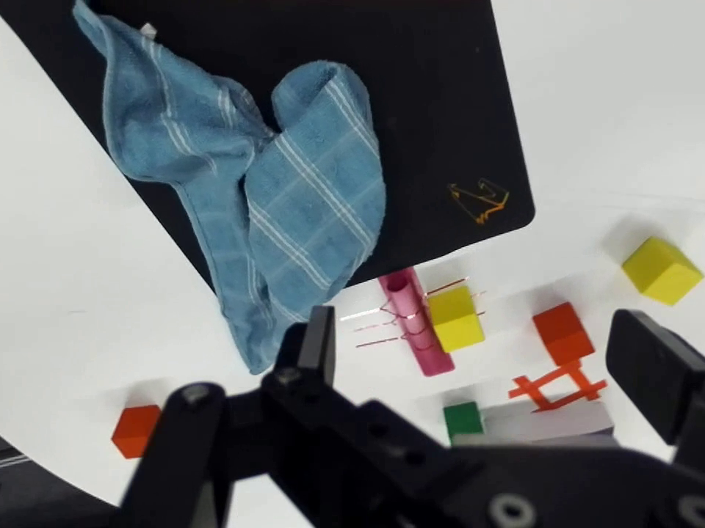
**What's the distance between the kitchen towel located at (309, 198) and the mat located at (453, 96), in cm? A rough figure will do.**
I'd say 16 cm.

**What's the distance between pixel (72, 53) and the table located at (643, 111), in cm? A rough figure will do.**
I'd say 51 cm.

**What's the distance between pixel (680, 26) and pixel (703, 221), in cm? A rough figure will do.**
I'd say 22 cm.

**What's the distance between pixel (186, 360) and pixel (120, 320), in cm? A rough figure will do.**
I'd say 10 cm.

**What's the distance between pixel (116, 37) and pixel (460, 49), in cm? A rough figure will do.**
I'd say 28 cm.

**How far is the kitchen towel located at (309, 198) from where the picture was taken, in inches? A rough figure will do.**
Roughly 17 in from the viewpoint.

